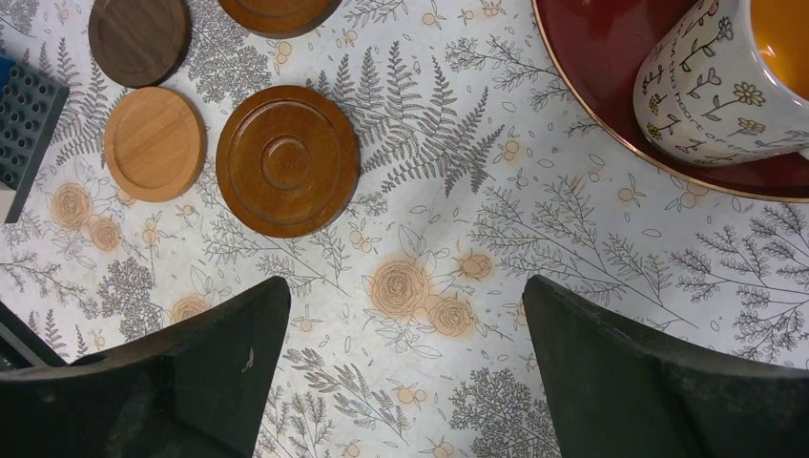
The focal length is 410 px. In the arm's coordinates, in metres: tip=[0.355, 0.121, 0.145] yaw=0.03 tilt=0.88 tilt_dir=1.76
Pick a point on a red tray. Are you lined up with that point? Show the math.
Red tray: at (602, 33)
Where the gripper would land, going straight down: (447, 258)
Offset right in the image ≈ 0.100 m
Offset up in the image ≈ 0.144 m
Image right, in the arm's axes = (cos(yaw), sin(yaw)) = (cos(0.03), sin(0.03)) = (1.000, 0.030)
Image up, in the arm's axes = (-sin(yaw), cos(yaw)) = (-0.030, 1.000)
Move = offset right · image right + offset up · image up = 0.100 · (1.000, 0.030) + 0.144 · (-0.030, 1.000) = (0.096, 0.147) m
Goal = tip + move = (0.355, 0.121) + (0.096, 0.147) = (0.451, 0.268) m
Distance to move = √(0.096² + 0.147²) = 0.176 m
Lined up (within 0.02 m)? 0.176 ≥ 0.02, so no
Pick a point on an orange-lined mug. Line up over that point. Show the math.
Orange-lined mug: at (720, 94)
Where the gripper would land, going straight down: (447, 258)
Offset right in the image ≈ 0.125 m
Offset up in the image ≈ 0.075 m
Image right, in the arm's axes = (cos(yaw), sin(yaw)) = (cos(0.03), sin(0.03)) = (1.000, 0.030)
Image up, in the arm's axes = (-sin(yaw), cos(yaw)) = (-0.030, 1.000)
Move = offset right · image right + offset up · image up = 0.125 · (1.000, 0.030) + 0.075 · (-0.030, 1.000) = (0.123, 0.079) m
Goal = tip + move = (0.355, 0.121) + (0.123, 0.079) = (0.478, 0.200) m
Distance to move = √(0.123² + 0.079²) = 0.146 m
Lined up before the move (within 0.02 m)? 0.146 ≥ 0.02, so no
